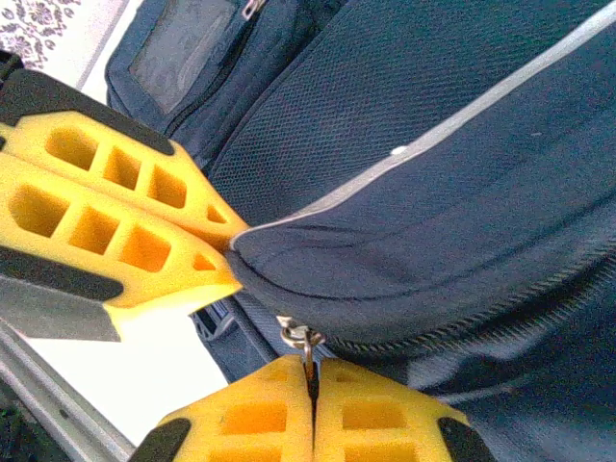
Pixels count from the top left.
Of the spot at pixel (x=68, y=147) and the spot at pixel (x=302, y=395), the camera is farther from the spot at pixel (x=68, y=147).
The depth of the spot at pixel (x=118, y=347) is 0.314 m.
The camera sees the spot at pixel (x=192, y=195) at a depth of 0.107 m.
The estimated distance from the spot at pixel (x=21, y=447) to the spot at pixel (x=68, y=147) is 0.348 m.
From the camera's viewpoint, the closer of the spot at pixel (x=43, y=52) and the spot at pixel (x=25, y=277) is the spot at pixel (x=25, y=277).
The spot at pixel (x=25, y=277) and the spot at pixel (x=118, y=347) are 0.273 m apart.
